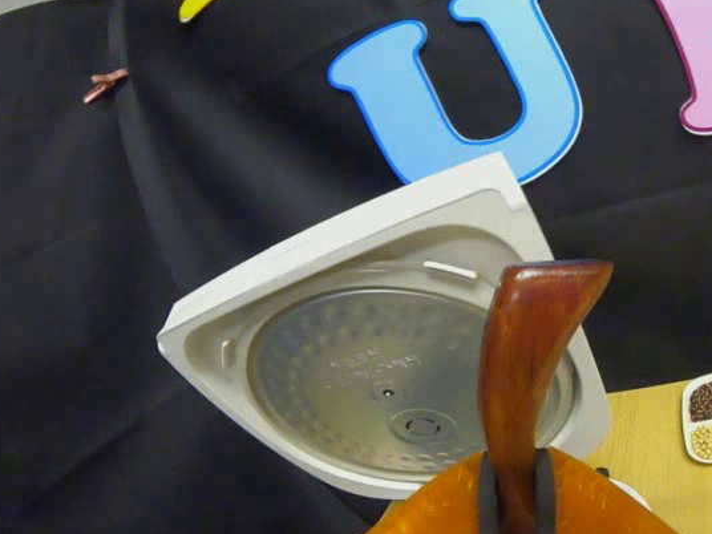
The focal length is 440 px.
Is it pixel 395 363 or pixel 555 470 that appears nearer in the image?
pixel 555 470

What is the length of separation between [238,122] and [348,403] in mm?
519

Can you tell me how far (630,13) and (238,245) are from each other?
0.68 m

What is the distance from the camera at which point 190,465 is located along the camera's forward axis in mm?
866

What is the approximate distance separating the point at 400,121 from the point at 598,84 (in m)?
0.26

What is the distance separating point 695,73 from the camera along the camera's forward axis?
0.33 metres

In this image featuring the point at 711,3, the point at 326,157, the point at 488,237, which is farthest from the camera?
the point at 326,157

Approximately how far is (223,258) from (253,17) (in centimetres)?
43.4

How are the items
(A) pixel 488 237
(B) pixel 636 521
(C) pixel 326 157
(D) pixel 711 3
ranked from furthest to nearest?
(C) pixel 326 157 → (D) pixel 711 3 → (A) pixel 488 237 → (B) pixel 636 521

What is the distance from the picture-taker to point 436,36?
46.3 centimetres

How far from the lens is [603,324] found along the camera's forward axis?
535 millimetres

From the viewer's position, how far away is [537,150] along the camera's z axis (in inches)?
18.54

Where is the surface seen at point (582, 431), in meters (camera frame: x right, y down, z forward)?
(0.126, 0.114, 0.208)

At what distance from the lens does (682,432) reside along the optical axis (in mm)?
344

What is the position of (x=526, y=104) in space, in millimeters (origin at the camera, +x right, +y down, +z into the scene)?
(194, -228, 451)

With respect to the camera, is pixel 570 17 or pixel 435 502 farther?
pixel 570 17

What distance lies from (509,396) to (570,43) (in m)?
0.50

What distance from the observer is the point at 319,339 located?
0.23m

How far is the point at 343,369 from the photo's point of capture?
23.7 centimetres

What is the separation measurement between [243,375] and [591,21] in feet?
1.77

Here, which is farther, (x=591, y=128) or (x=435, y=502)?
(x=591, y=128)

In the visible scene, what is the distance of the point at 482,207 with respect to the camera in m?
0.16

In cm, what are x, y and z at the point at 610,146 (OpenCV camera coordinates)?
(29.8, -17.1, 42.8)
